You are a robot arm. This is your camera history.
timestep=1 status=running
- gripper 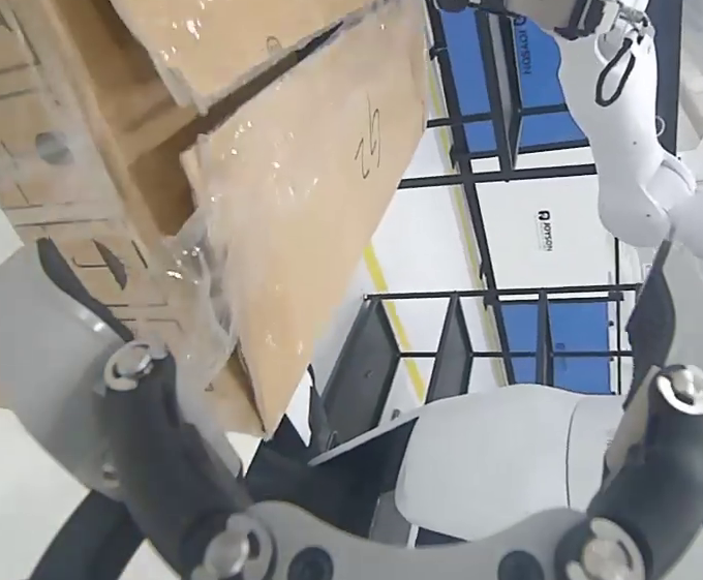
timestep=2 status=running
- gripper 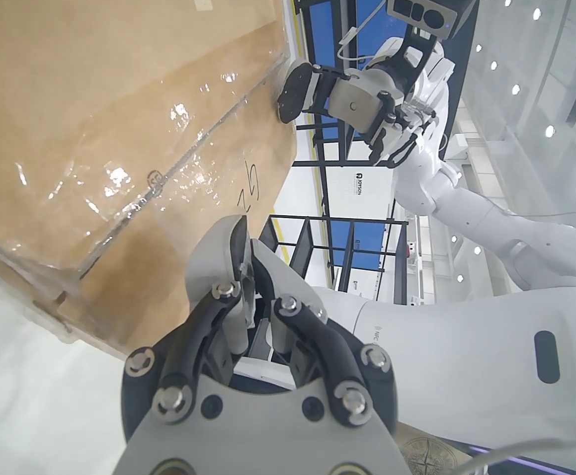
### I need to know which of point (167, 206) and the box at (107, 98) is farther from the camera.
point (167, 206)

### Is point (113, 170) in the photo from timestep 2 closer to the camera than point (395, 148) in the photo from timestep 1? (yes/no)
yes

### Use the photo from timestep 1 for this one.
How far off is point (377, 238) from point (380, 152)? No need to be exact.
1.98 m

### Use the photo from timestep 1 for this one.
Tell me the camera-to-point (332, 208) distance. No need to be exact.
0.23 m

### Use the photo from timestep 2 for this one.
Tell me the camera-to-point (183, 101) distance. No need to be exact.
0.11 m

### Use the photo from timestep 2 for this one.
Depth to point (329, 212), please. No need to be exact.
3.88 m

